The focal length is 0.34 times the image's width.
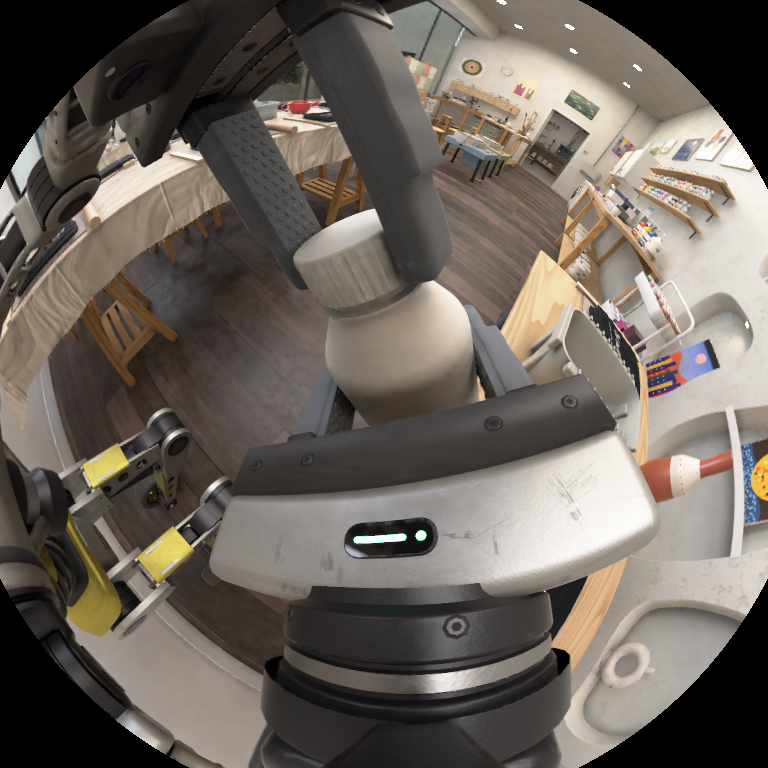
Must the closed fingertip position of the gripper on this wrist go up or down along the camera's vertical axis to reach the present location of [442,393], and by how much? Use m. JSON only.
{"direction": "down", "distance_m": 0.031}

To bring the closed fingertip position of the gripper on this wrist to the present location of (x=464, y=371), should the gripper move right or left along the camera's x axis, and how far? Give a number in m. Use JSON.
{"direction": "right", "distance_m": 0.018}

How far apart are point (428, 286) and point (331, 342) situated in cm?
4.1

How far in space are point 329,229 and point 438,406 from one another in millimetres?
79

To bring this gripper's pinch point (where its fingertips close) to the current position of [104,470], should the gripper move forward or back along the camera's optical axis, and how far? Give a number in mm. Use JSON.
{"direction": "forward", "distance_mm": 146}

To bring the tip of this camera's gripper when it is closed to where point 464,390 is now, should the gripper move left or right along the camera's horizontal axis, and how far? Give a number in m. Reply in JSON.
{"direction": "right", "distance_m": 0.020}

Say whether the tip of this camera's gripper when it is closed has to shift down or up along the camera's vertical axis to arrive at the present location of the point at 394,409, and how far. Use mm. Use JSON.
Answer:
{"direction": "down", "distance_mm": 37}

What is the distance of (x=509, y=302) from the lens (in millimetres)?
1582

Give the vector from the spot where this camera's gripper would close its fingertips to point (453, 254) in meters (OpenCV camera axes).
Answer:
(0.477, -0.886, 1.481)

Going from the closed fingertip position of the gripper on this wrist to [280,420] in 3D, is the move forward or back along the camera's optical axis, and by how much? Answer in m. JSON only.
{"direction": "forward", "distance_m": 0.804}

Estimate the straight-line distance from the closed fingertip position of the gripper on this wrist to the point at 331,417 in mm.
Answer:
71

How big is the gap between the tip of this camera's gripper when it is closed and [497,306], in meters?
1.63

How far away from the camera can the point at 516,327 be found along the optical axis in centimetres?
36.4

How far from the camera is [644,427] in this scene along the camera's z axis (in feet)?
1.30

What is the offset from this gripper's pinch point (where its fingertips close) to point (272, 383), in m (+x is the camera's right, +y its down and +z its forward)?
(-0.471, 0.026, 0.850)

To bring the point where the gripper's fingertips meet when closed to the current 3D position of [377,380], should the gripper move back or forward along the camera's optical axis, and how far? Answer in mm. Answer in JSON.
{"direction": "back", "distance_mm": 62}

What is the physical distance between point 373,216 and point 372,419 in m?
0.08

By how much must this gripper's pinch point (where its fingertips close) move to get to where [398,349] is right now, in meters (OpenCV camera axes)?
(-0.009, 0.017, -0.067)

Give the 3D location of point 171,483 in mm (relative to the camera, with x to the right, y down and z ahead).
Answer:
(-657, 308, 571)

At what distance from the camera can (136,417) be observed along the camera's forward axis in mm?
769
